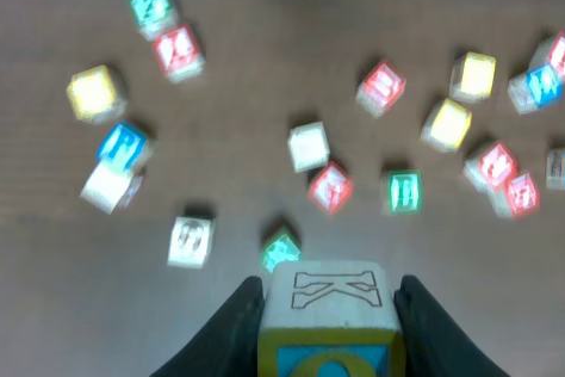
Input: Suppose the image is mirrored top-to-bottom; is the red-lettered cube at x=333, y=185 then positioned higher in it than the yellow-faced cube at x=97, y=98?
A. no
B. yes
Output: B.
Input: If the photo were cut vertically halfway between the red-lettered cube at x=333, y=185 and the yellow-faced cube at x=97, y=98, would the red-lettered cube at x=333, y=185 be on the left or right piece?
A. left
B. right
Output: B.
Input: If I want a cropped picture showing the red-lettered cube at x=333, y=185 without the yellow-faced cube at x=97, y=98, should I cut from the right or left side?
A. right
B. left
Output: B.
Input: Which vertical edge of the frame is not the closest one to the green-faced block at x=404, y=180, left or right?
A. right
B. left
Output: B.
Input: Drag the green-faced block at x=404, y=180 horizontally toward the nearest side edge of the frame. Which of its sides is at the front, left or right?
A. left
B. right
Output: B.
